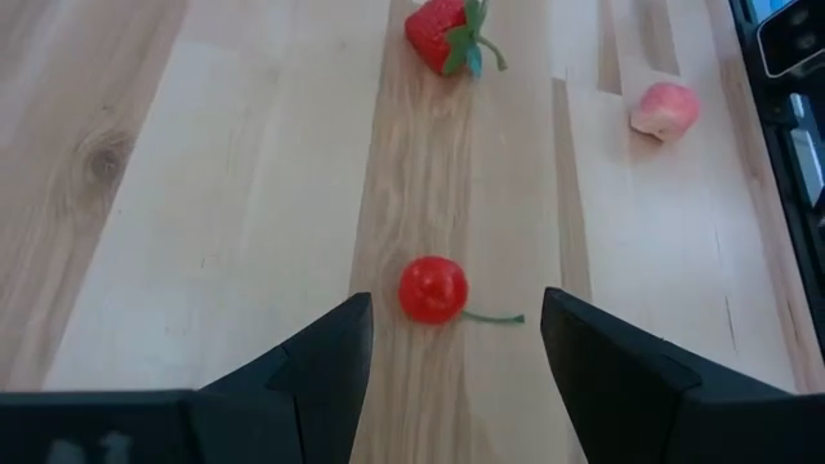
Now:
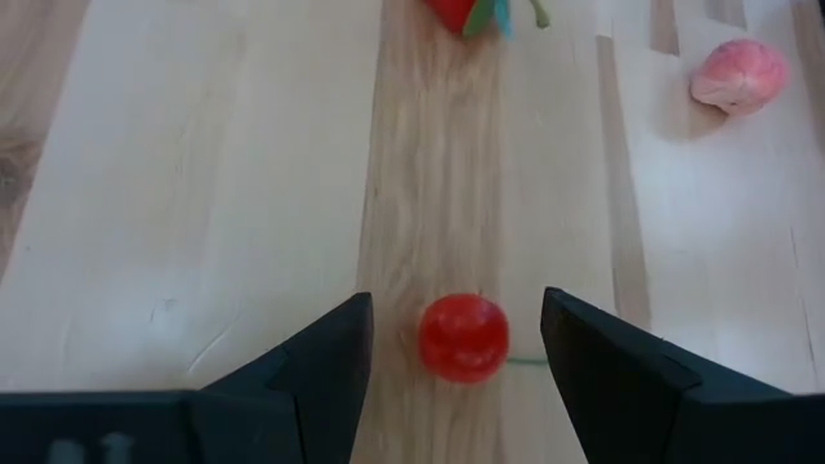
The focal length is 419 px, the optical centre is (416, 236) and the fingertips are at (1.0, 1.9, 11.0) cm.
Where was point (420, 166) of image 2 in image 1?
[407, 170]
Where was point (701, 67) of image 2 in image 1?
[638, 104]
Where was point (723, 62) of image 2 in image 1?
[651, 99]
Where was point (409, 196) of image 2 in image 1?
[397, 191]
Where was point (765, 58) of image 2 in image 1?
[681, 96]
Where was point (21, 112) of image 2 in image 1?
[124, 117]
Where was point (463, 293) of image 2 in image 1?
[434, 256]
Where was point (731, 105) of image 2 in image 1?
[659, 132]
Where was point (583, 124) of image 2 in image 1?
[539, 144]
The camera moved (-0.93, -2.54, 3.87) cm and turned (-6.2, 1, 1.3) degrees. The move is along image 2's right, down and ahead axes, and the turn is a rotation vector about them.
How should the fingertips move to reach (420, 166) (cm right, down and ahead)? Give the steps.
Match in image 1: (407, 170)
Lens distortion: small
With the camera's turn undone = (407, 170) rotated by (6.2, -1, -1.3) degrees = (397, 123)
Parallax in y = 123 - 166 = -43 px
Pixels from centre = 123 - 236 = -113 px
Depth = (focal length * move down - pixels from centre * move ahead) / parallax = (419 * (-2.54) - (-113) * 3.87) / (-43) = (-1064.26 - (-437.31)) / (-43) = -626.95 / (-43) = 14.6 cm
Right of the camera = (x - centre x) * depth / focal length = (420 - 416) * 14.6 / 419 = 0.1 cm
Down from the camera = (y - centre y) * depth / focal length = (166 - 236) * 14.6 / 419 = -2.4 cm
Offset = (right, down, depth) - fingertips = (0.1, -2.4, 14.6) - (1.0, 1.9, 11.0) = (-0.9, -4.3, 3.6) cm
Is that point where the fingertips would close? no
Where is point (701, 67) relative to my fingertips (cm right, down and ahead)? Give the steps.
Match in image 1: (638, 104)
Lens distortion: small
With the camera's turn undone = (638, 104) rotated by (6.2, -1, -1.3) degrees = (634, 49)
Parallax in x = 634 - 701 = -67 px
Pixels from centre = 634 - 416 = 218 px
Depth = (focal length * move right - pixels from centre * move ahead) / parallax = (419 * (-0.93) - 218 * 3.87) / (-67) = (-389.67 - 843.66) / (-67) = -1233.33 / (-67) = 18.4 cm
Right of the camera: about 12.7 cm
Down from the camera: about -7.5 cm
Offset = (right, down, depth) - fingertips = (12.7, -7.5, 18.4) - (1.0, 1.9, 11.0) = (11.7, -9.4, 7.4) cm
Is that point where the fingertips would close? no
